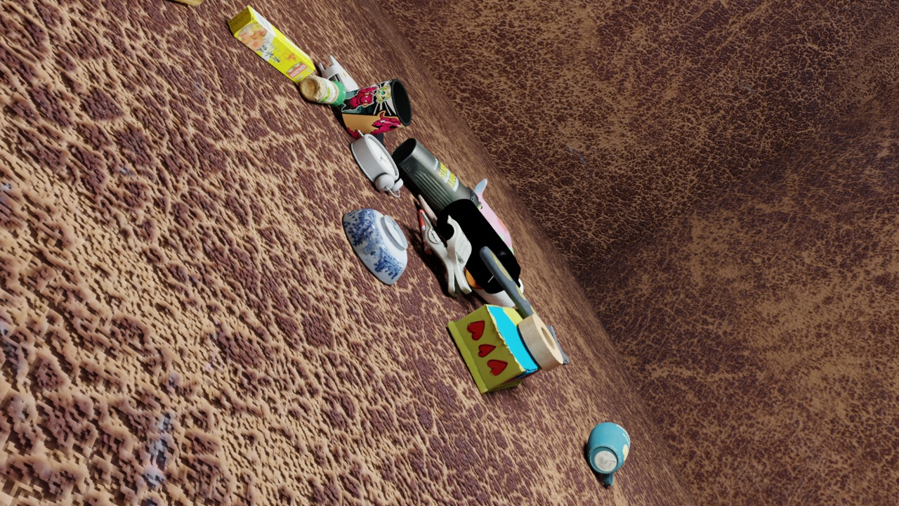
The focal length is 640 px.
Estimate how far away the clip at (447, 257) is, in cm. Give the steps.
Edges: (419, 209), (466, 294)
True size across the view ~ 16.6 cm
Size in pixels = sqrt((466 - 419)**2 + (294 - 209)**2) = 97 px
Depth = focal length * true size / size in pixels = 640 * 16.6 / 97 = 109.5 cm
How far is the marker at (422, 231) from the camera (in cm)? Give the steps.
Edges: (420, 209), (427, 254)
True size across the view ~ 8.2 cm
Size in pixels = sqrt((427 - 420)**2 + (254 - 209)**2) = 46 px
Depth = focal length * true size / size in pixels = 640 * 8.2 / 46 = 114.1 cm
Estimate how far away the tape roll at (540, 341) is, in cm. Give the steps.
Edges: (524, 318), (555, 367)
True size across the view ~ 9.6 cm
Size in pixels = sqrt((555 - 524)**2 + (367 - 318)**2) = 58 px
Depth = focal length * true size / size in pixels = 640 * 9.6 / 58 = 105.9 cm
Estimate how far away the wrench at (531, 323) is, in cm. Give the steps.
Edges: (486, 246), (552, 369)
True size across the view ~ 24.3 cm
Size in pixels = sqrt((552 - 486)**2 + (369 - 246)**2) = 140 px
Depth = focal length * true size / size in pixels = 640 * 24.3 / 140 = 111.1 cm
